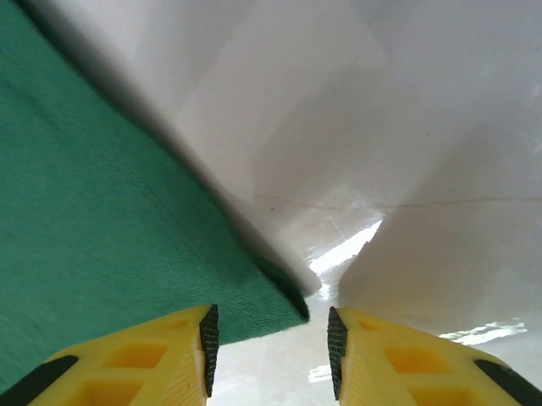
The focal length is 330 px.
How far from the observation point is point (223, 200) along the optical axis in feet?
0.30

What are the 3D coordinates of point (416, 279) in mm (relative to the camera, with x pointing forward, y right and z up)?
(82, 36, -19)

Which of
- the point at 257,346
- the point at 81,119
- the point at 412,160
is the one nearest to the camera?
the point at 412,160

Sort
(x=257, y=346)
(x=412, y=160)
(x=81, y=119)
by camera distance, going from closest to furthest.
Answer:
(x=412, y=160), (x=81, y=119), (x=257, y=346)

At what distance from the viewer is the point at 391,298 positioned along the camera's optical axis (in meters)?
0.09

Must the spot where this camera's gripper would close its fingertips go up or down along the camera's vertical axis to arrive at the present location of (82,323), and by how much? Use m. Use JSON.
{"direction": "down", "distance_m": 0.030}

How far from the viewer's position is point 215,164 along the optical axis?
8.6cm

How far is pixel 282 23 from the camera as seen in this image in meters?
0.06

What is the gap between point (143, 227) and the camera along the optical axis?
0.11 meters

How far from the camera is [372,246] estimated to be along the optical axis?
8.2 centimetres

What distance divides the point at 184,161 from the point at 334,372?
6.9cm

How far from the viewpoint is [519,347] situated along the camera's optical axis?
0.08m

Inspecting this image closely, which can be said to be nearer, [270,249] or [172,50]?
[172,50]

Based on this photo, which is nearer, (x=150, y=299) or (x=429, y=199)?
(x=429, y=199)

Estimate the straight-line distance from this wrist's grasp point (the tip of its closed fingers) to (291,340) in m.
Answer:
0.03

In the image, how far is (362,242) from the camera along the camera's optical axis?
0.270 feet

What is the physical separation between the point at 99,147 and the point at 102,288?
74 mm

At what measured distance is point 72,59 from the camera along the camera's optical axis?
8.6 cm

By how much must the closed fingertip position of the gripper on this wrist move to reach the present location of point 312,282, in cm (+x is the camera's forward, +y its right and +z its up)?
(0.2, 1.1, 1.1)

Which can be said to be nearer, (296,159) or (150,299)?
(296,159)

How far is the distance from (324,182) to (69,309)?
0.525ft

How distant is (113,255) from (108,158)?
0.04 metres

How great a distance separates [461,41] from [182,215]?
7.9 centimetres

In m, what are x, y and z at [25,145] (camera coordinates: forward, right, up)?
(0.110, -0.081, 0.019)

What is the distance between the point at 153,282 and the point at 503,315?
11.0 cm

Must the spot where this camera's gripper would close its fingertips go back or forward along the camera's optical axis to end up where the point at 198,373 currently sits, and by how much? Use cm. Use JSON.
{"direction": "back", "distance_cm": 2.0}

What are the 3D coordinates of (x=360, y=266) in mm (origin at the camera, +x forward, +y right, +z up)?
(86, 24, -16)
